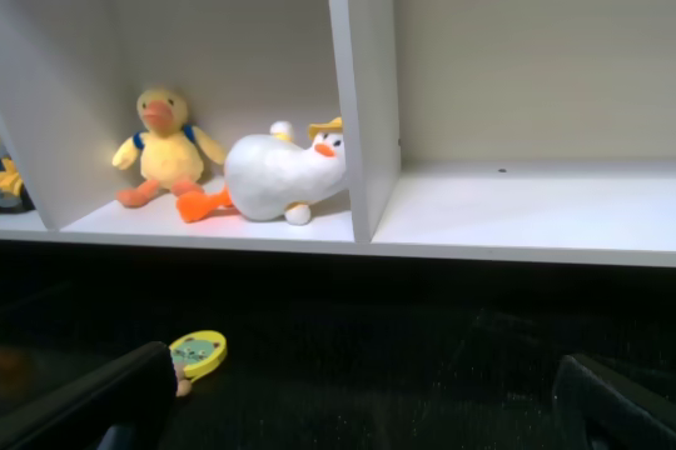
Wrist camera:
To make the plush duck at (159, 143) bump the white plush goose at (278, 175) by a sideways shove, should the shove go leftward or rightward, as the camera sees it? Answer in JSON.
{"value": "rightward"}

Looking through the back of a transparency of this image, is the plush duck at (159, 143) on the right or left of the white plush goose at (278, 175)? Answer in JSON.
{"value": "right"}

